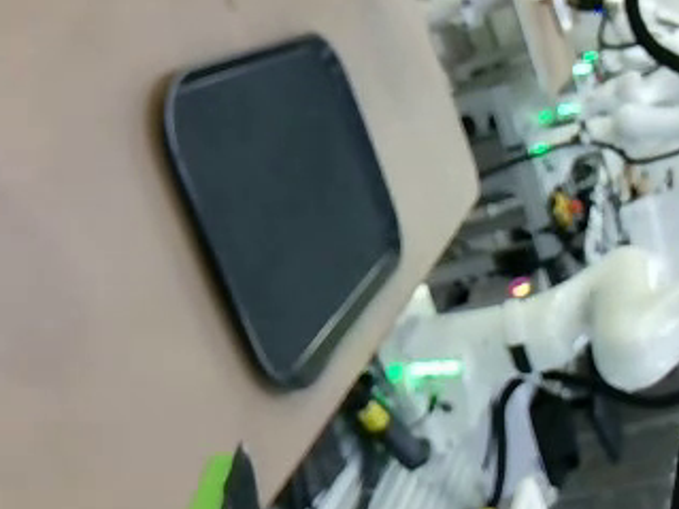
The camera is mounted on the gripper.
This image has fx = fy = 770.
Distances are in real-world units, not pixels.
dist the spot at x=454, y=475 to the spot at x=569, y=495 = 346.5 centimeters.
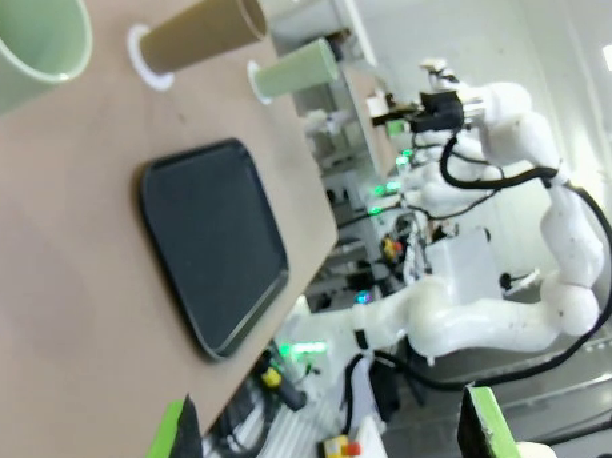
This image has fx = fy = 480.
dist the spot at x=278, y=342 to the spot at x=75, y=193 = 74.0 centimeters.
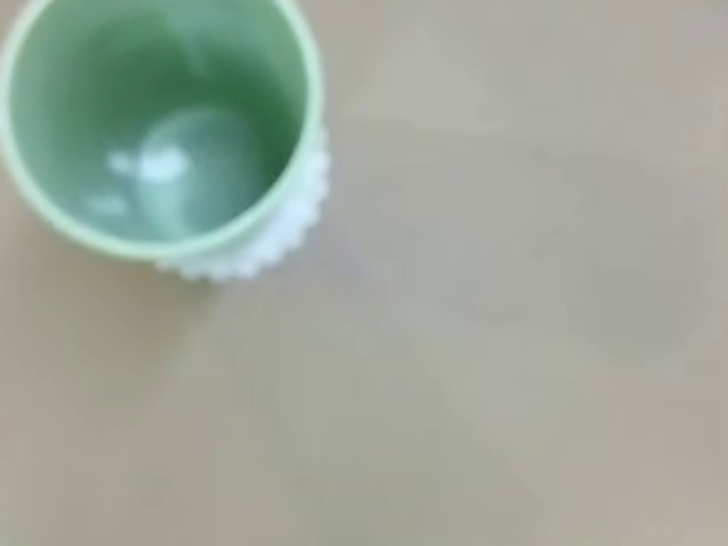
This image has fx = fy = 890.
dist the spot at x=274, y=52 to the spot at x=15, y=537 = 24.9 centimeters.
